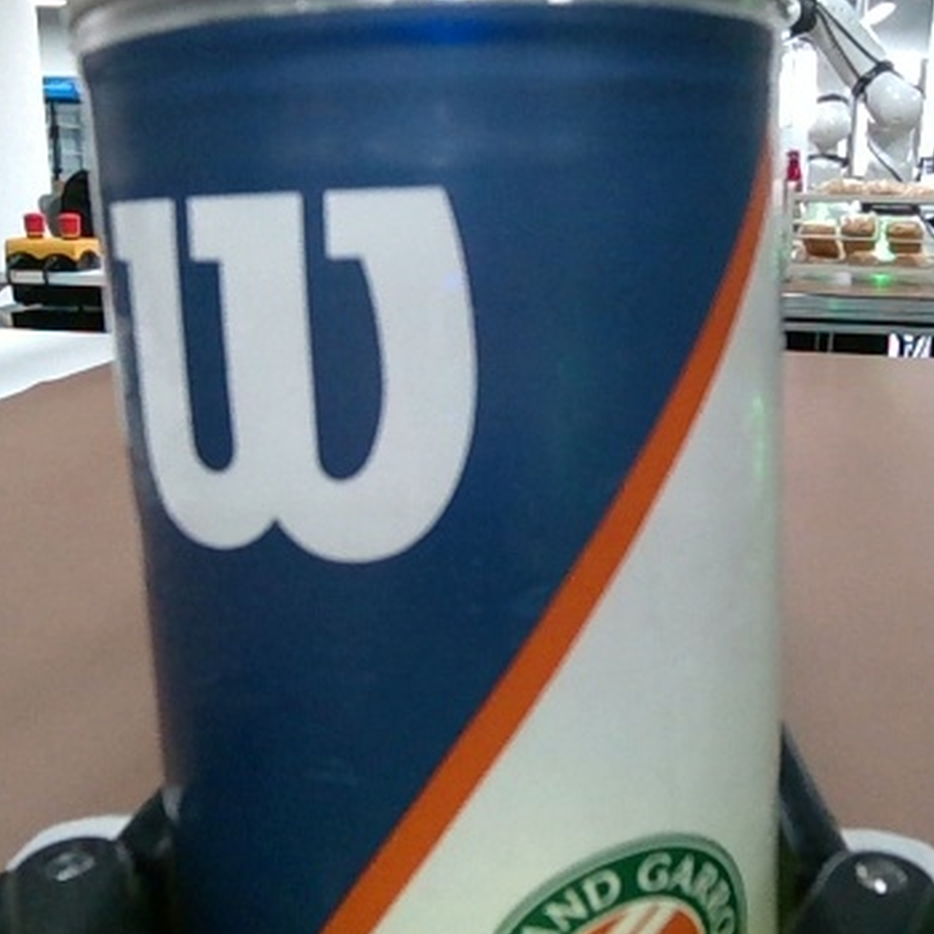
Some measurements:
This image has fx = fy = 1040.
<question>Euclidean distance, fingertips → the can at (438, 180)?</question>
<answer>About 11.6 cm straight-line.</answer>
